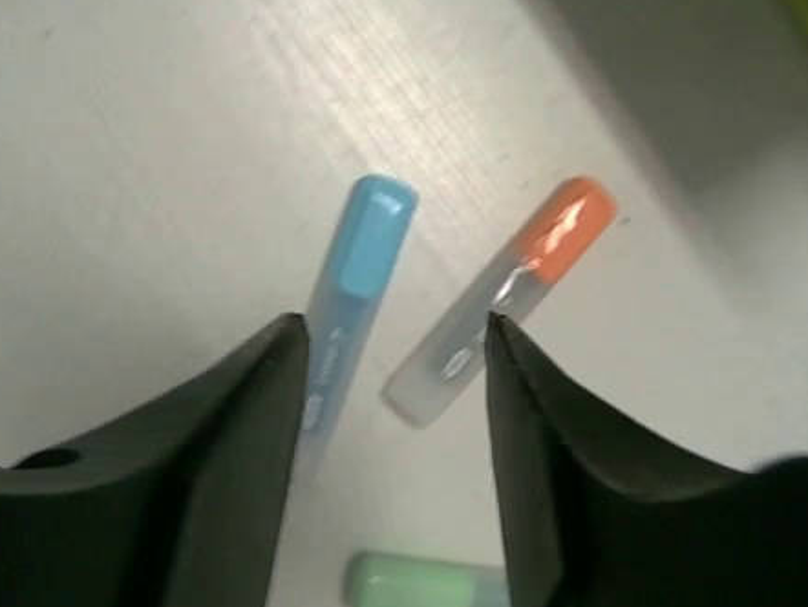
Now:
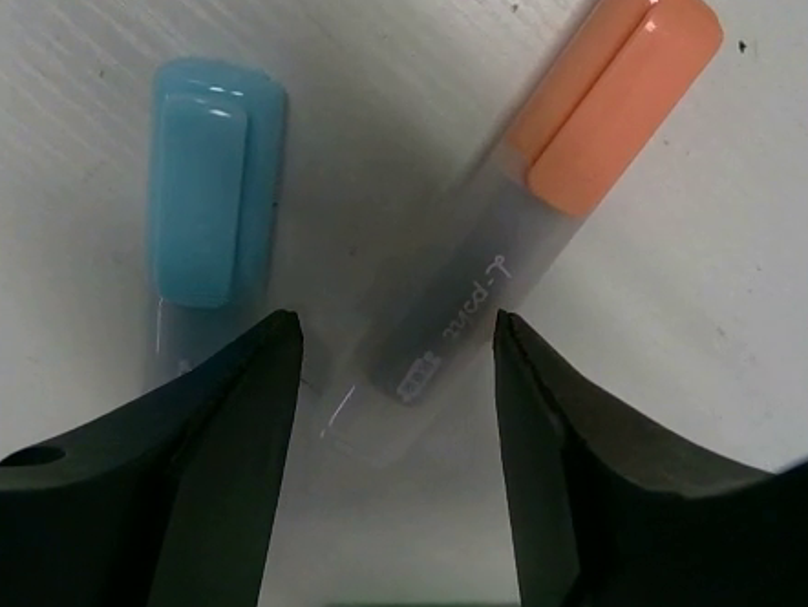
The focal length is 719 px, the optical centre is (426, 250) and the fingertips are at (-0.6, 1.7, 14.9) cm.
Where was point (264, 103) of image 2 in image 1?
[409, 202]
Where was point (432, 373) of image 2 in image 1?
[464, 362]
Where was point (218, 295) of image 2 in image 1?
[371, 288]
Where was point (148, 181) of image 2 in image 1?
[345, 229]
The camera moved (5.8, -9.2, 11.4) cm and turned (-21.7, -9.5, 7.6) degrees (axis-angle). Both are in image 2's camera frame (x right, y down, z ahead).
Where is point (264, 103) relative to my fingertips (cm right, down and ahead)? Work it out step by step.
Same point in image 1: (409, 202)
Lens distortion: small
Without the rotation = (409, 202) rotated by (21.7, 9.5, -7.6) degrees = (508, -100)
Parallax in x = 508 − 264 = 244 px
Pixels from centre = 508 − 426 = 82 px
Depth = (focal length × move right − pixels from centre × move ahead) ÷ parallax = (719 × 5.8 − 82 × 11.4) ÷ 244 = (4170.2 − 934.8) ÷ 244 = 3235.4 ÷ 244 = 13.3 cm
Right of the camera = (x − centre x) × depth ÷ focal length = (264 − 426) × 13.3 ÷ 719 = -3.0 cm
Down from the camera = (y − centre y) × depth ÷ focal length = (103 − 250) × 13.3 ÷ 719 = -2.7 cm
Offset = (right, down, depth) − fingertips = (-3.0, -2.7, 13.3) − (-0.6, 1.7, 14.9) = (-2.4, -4.4, -1.6) cm
Between the fingers? no
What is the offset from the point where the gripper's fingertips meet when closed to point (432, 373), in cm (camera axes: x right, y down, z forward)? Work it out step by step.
Same point in image 1: (464, 362)
Lens distortion: small
Without the rotation = (464, 362) rotated by (21.7, 9.5, -7.6) degrees = (585, 71)
Parallax in y = 71 − 373 = -302 px
Pixels from centre = 71 − 250 = -179 px
Depth = (focal length × move down − pixels from centre × move ahead) ÷ parallax = (719 × (-9.2) − (-179) × 11.4) ÷ (-302) = (-6614.8 − (-2040.6)) ÷ (-302) = -4574.2 ÷ (-302) = 15.1 cm
Right of the camera = (x − centre x) × depth ÷ focal length = (432 − 426) × 15.1 ÷ 719 = 0.1 cm
Down from the camera = (y − centre y) × depth ÷ focal length = (373 − 250) × 15.1 ÷ 719 = 2.6 cm
Offset = (right, down, depth) − fingertips = (0.1, 2.6, 15.1) − (-0.6, 1.7, 14.9) = (0.7, 0.9, 0.2) cm
Between the fingers? yes
